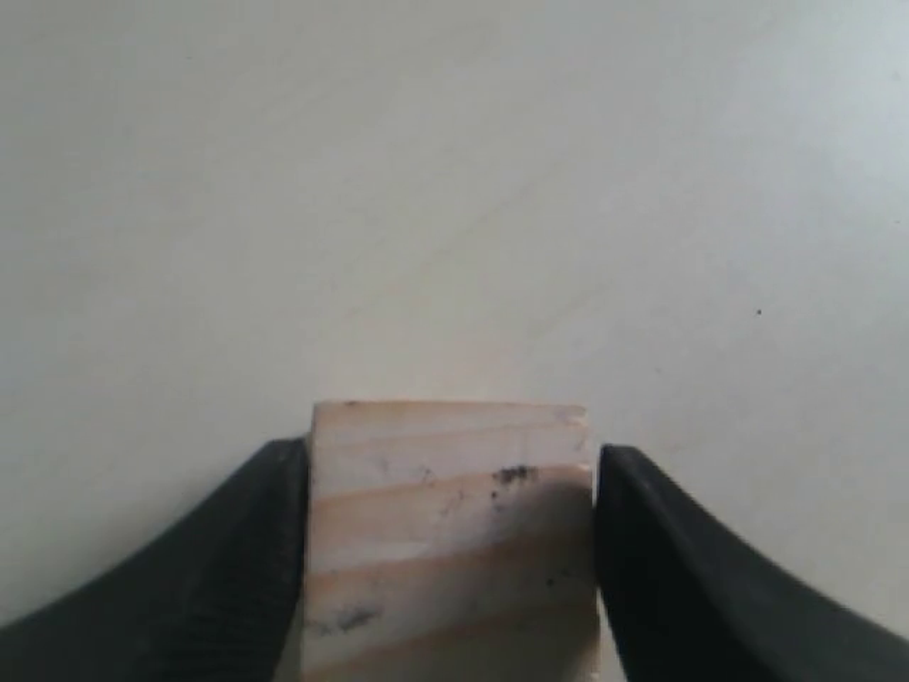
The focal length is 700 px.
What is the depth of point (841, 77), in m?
0.212
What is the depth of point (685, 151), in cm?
19.8
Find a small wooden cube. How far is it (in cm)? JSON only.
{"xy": [450, 533], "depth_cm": 10.4}
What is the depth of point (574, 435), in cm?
11.6
